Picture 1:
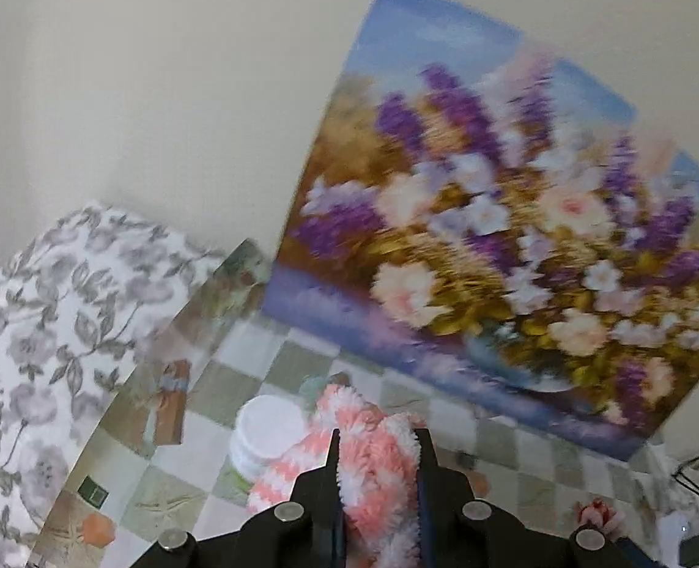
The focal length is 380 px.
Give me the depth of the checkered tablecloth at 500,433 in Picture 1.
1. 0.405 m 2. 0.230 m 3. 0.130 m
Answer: 1. 0.405 m
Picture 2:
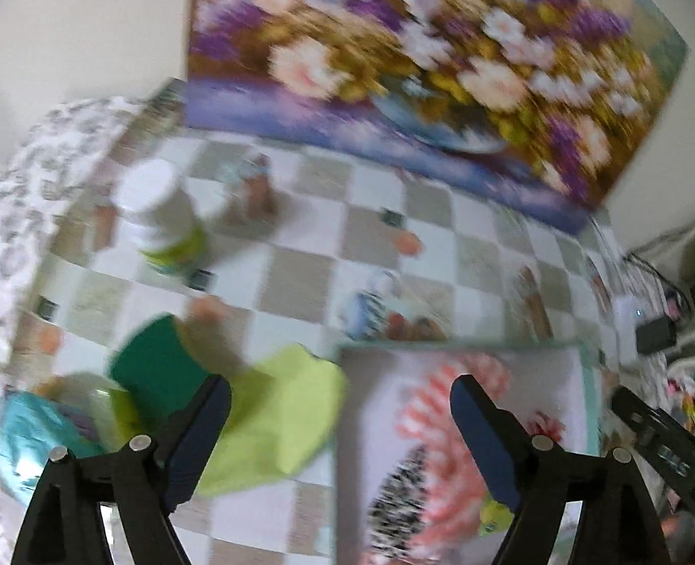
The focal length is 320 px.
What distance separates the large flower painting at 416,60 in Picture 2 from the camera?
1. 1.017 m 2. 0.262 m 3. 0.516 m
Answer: 2. 0.262 m
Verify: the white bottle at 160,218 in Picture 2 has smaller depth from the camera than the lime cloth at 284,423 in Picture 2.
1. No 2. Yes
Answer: 2. Yes
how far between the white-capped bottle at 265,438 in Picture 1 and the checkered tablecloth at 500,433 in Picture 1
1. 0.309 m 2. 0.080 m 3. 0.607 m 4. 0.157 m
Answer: 1. 0.309 m
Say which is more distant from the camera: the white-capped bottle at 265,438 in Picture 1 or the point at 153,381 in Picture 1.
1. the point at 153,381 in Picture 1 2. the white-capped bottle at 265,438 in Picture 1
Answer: 1. the point at 153,381 in Picture 1
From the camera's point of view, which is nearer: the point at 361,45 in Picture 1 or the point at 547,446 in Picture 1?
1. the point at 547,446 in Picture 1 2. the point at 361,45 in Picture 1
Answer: 2. the point at 361,45 in Picture 1
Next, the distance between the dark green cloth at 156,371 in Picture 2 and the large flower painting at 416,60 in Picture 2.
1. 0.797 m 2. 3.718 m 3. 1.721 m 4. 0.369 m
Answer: 4. 0.369 m
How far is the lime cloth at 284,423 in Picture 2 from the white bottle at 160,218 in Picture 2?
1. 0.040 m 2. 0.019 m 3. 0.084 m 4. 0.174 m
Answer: 4. 0.174 m
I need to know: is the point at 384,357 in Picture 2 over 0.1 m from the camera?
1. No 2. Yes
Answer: 2. Yes
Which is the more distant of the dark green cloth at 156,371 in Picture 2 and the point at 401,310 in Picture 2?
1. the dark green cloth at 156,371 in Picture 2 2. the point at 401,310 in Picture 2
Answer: 2. the point at 401,310 in Picture 2
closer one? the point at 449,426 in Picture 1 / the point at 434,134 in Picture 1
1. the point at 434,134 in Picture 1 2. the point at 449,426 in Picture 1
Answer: 1. the point at 434,134 in Picture 1
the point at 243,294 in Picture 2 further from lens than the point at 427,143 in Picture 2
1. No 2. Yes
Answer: 1. No
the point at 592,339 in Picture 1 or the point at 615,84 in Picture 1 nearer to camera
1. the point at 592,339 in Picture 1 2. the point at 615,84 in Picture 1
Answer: 2. the point at 615,84 in Picture 1
